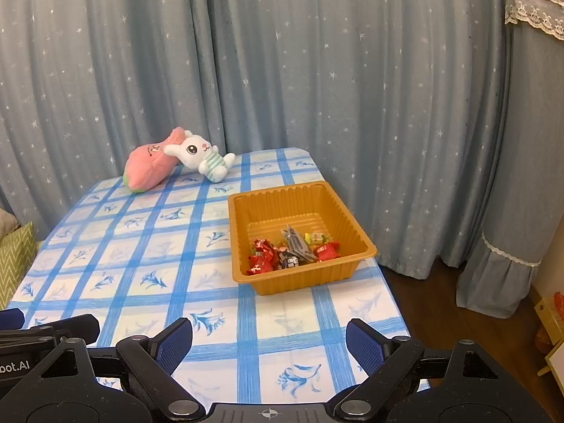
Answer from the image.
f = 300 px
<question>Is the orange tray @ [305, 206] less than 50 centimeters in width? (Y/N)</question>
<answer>Y.</answer>
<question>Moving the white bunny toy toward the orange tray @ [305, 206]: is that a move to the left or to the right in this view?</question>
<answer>Right.</answer>
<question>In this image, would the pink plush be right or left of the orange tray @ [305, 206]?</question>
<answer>Left.</answer>
